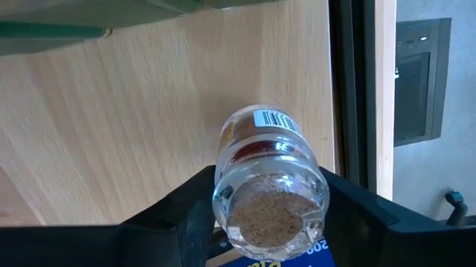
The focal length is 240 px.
How long is a straight line from the fingertips to the small spice jar near <271, 193>? Reply in plain English. Answer: From the fingertips, the distance to the small spice jar near <271, 193> comes to 1.6 inches.
